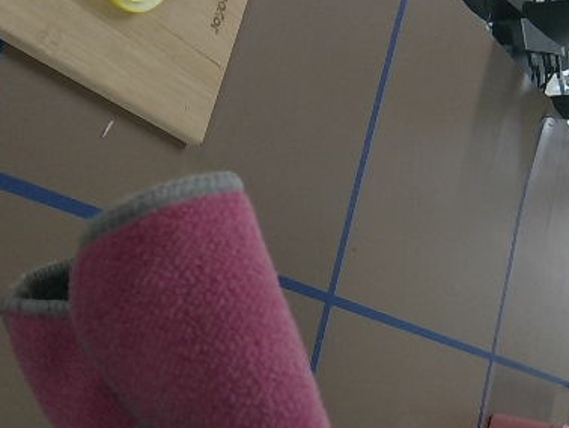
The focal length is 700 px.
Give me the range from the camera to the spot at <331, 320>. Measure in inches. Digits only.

28

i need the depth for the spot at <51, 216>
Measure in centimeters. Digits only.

47

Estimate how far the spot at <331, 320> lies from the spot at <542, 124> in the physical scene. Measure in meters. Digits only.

0.56

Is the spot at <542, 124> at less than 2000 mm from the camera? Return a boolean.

True

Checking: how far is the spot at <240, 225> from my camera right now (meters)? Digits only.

0.16

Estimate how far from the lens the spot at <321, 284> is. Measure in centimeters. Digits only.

69

